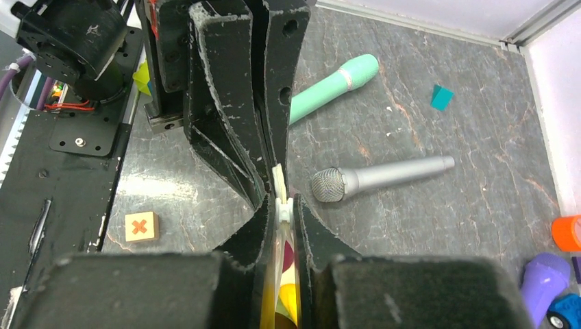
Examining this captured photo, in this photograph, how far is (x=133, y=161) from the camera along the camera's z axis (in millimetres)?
379

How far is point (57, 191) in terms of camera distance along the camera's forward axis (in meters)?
0.346

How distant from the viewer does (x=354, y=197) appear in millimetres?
430

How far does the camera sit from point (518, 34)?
2.103ft

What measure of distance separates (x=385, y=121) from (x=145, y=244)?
1.282 ft

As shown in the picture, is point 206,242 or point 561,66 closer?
point 206,242

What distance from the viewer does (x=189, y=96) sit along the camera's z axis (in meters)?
0.148

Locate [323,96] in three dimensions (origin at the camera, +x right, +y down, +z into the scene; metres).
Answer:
(0.051, -0.102, 0.439)

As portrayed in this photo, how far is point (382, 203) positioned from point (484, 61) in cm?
38.6

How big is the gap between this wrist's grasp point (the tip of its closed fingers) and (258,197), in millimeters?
23

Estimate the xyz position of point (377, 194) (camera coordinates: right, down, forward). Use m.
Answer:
(0.131, 0.043, 0.440)

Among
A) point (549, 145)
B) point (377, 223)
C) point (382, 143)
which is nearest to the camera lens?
point (377, 223)

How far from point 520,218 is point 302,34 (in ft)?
1.761

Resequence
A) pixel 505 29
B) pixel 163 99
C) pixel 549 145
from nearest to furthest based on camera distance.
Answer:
pixel 163 99, pixel 549 145, pixel 505 29

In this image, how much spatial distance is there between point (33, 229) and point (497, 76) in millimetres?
774

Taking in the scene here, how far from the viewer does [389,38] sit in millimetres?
539

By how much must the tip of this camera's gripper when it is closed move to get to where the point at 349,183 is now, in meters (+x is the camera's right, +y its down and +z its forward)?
(0.081, 0.006, 0.237)

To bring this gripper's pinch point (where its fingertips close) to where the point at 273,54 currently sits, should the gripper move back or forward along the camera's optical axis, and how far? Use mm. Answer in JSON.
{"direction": "back", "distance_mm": 22}

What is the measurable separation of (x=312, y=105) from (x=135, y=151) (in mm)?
248

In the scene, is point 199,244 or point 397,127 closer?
point 199,244

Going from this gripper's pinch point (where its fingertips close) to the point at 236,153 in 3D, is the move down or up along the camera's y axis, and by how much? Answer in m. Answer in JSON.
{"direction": "up", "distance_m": 0.023}

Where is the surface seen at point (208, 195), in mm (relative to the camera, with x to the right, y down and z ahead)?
(-105, 38, 387)

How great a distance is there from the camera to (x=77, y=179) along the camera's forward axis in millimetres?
356

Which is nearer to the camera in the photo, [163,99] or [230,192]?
[163,99]

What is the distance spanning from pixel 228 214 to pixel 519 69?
63.8 cm

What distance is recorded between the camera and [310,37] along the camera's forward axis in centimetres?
50.0

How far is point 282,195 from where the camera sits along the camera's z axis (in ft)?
0.502
